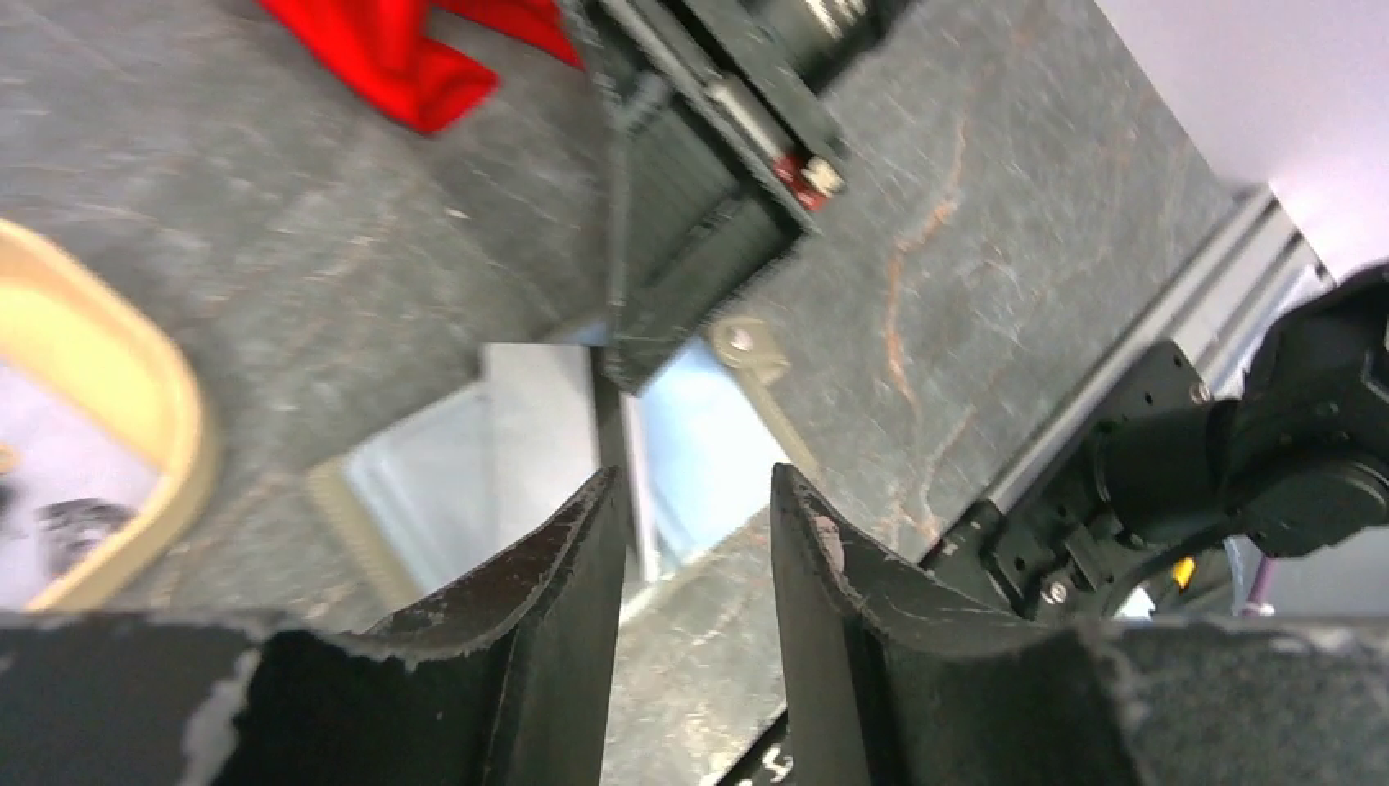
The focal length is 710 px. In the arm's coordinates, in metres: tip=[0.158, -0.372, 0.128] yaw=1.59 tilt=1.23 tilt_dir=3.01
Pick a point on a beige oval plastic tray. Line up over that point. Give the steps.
Beige oval plastic tray: pixel (79, 339)
Spot straight below the gripper: (572, 543)
Gap right in the picture ≈ -0.150 m
Gap up in the picture ≈ 0.052 m
Picture right, in the arm's axes = (cos(yaw), sin(yaw)) = (cos(1.59), sin(1.59)) = (-0.019, 1.000)
Picture up, in the arm's axes = (-sin(yaw), cos(yaw)) = (-1.000, -0.019)
Move = gap right * picture right + gap up * picture up = -0.150 * (-0.019, 1.000) + 0.052 * (-1.000, -0.019) = (-0.049, -0.151) m
Target = tip + move = (0.158, -0.372) + (-0.049, -0.151) = (0.109, -0.523) m
Distance to move = sqrt((-0.049)^2 + (-0.151)^2) = 0.159 m
Already lined up (within 0.02 m)? 0.159 >= 0.02, so no
